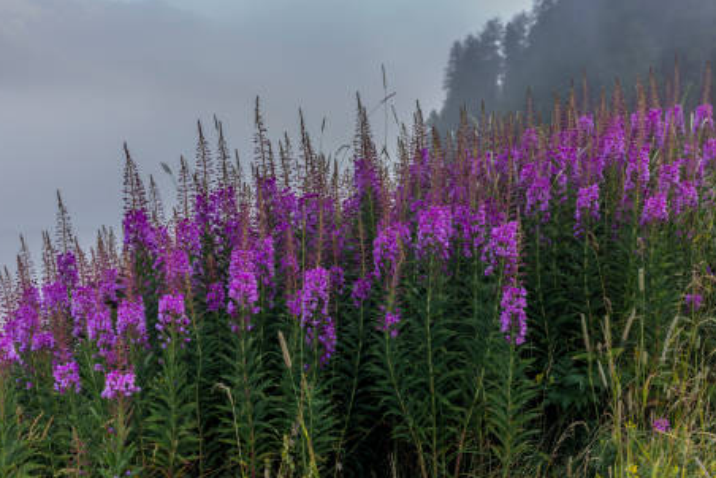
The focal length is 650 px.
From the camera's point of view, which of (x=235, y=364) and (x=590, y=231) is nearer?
(x=235, y=364)

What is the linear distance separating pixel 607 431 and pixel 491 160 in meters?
2.21

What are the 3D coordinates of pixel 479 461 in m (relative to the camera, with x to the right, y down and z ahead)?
(0.81, 1.49, 4.29)

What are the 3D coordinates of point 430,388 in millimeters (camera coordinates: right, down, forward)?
(446, 922, 3967)

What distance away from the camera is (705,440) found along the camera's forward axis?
4.48 meters

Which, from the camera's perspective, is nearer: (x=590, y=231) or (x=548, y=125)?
(x=590, y=231)

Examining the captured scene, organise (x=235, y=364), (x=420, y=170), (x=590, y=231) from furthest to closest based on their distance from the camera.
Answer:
(x=420, y=170)
(x=590, y=231)
(x=235, y=364)

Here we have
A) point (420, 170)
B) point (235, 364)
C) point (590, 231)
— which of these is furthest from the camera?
point (420, 170)

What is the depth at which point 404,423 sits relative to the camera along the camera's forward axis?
13.5ft

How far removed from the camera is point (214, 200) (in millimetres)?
5396

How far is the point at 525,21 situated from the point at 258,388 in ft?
198

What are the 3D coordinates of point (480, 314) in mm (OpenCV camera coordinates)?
(754, 461, 3924)

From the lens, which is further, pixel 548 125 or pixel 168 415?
pixel 548 125

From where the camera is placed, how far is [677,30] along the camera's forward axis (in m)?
45.3

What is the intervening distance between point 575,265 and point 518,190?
839mm

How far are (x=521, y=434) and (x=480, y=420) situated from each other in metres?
0.26

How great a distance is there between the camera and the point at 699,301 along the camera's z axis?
491cm

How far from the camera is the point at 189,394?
4154 millimetres

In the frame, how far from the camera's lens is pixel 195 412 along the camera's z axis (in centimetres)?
433

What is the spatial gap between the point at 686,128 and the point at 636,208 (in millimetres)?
3069

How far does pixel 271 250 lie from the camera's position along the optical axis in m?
4.37

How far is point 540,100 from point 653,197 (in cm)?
4412

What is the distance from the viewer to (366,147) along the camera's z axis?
5.73 metres
